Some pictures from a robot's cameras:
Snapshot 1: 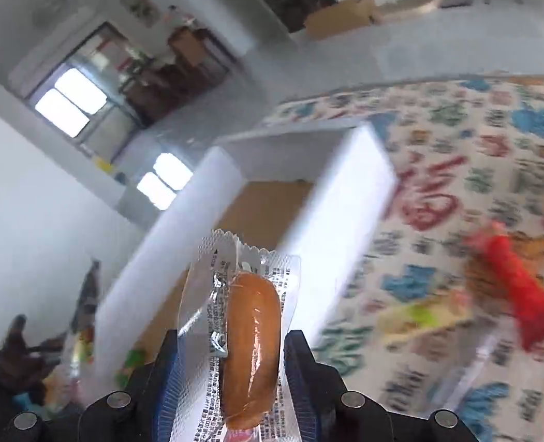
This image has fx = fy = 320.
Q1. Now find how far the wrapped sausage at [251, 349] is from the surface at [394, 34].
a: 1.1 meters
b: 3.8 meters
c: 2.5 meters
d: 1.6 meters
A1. c: 2.5 meters

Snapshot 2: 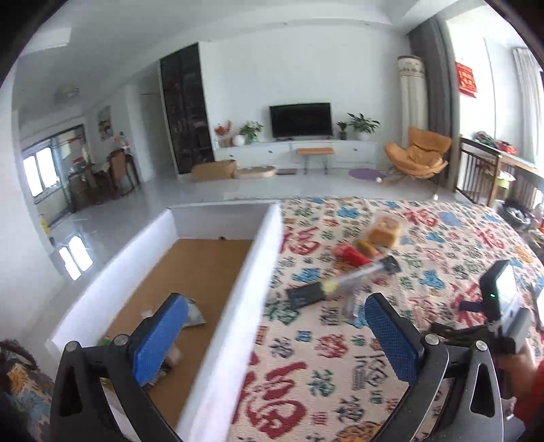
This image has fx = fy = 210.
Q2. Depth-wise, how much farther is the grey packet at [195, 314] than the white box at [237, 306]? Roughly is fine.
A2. 0.1 meters

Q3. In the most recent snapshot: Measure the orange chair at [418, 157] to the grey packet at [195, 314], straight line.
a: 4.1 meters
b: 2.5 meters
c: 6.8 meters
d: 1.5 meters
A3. b: 2.5 meters

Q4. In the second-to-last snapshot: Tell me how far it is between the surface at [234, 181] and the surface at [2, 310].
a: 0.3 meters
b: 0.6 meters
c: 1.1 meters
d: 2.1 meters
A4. d: 2.1 meters

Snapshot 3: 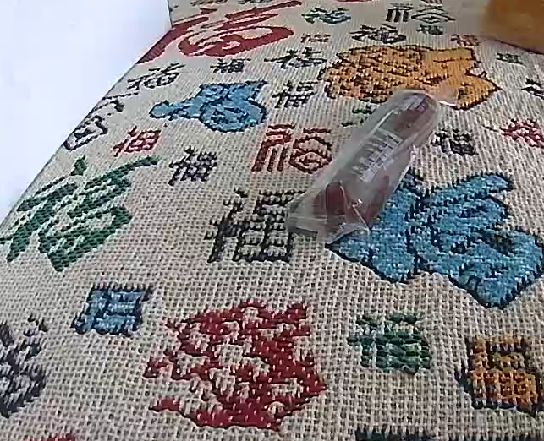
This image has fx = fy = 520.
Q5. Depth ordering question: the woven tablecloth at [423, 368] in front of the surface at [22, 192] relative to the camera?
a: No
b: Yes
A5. b: Yes

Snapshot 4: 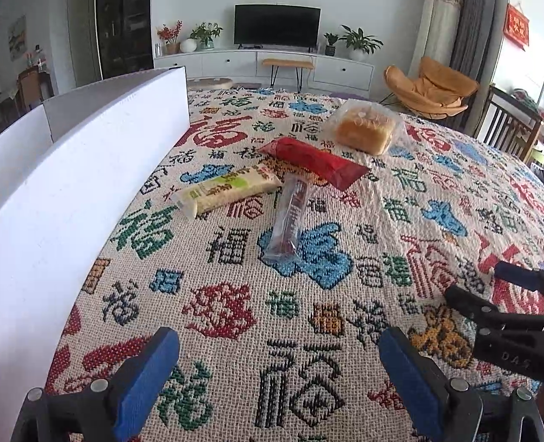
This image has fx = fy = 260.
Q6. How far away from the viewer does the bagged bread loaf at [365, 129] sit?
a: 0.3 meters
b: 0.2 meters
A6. a: 0.3 meters

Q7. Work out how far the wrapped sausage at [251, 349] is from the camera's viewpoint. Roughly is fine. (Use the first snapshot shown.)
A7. 0.1 meters

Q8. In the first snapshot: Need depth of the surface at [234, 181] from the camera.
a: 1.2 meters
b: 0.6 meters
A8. b: 0.6 meters

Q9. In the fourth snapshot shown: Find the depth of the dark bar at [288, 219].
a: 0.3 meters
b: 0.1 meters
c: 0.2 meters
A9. c: 0.2 meters

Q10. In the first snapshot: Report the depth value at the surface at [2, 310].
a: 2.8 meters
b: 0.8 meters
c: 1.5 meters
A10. c: 1.5 meters

